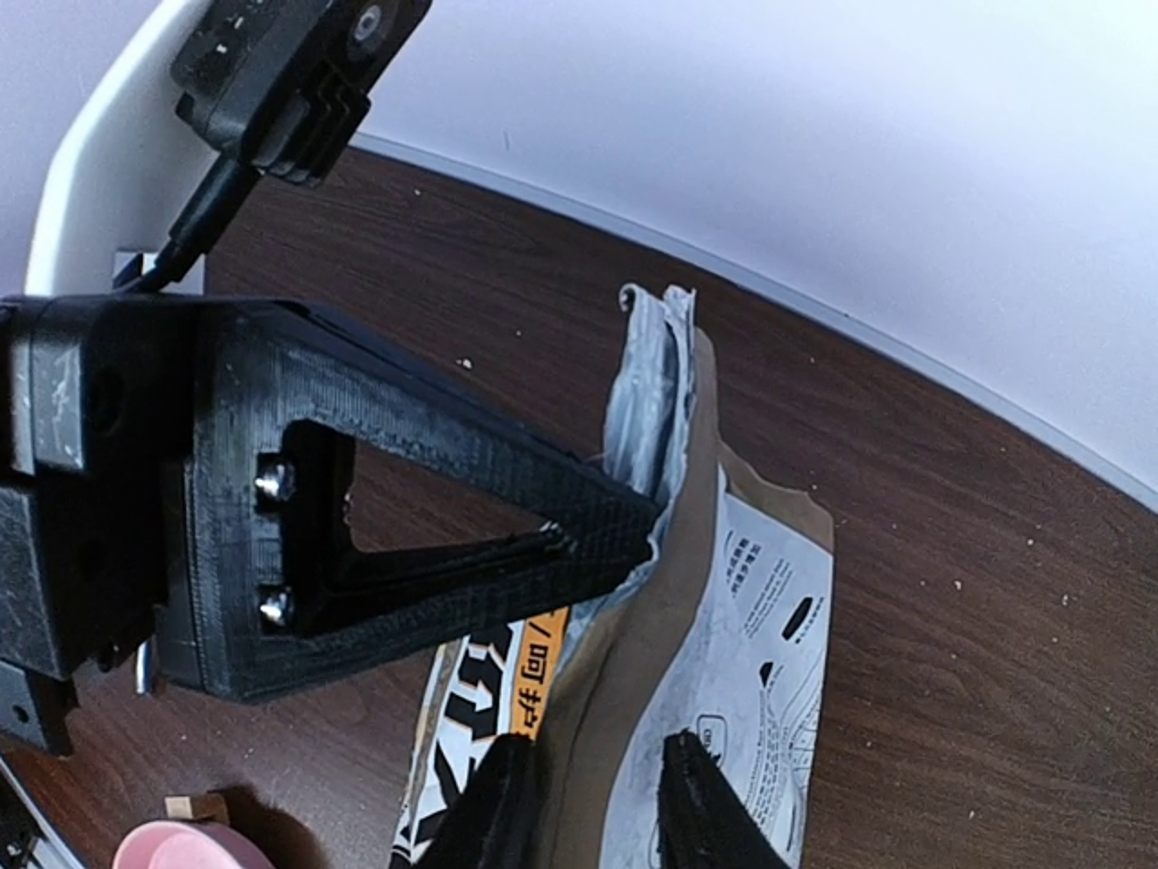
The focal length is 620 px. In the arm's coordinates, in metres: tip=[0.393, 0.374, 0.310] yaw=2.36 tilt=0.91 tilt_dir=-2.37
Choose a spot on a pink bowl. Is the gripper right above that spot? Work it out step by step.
Pink bowl: pixel (158, 842)
Spot straight below the gripper: (597, 759)
Error right in the picture ≈ -0.289 m
Error up in the picture ≈ -0.104 m
Picture right, in the arm's axes = (cos(yaw), sin(yaw)) = (cos(2.36), sin(2.36)) = (-0.710, 0.704)
Picture up, in the arm's axes = (-sin(yaw), cos(yaw)) = (-0.704, -0.710)
Move = error right × picture right + error up × picture up = -0.289 × (-0.710, 0.704) + (-0.104) × (-0.704, -0.710) = (0.278, -0.130) m
Goal = tip + move = (0.393, 0.374) + (0.278, -0.130) = (0.671, 0.244) m
Length of the move = √(0.278² + (-0.130)²) = 0.307 m
Lined up (within 0.02 m)? 0.307 ≥ 0.02, so no
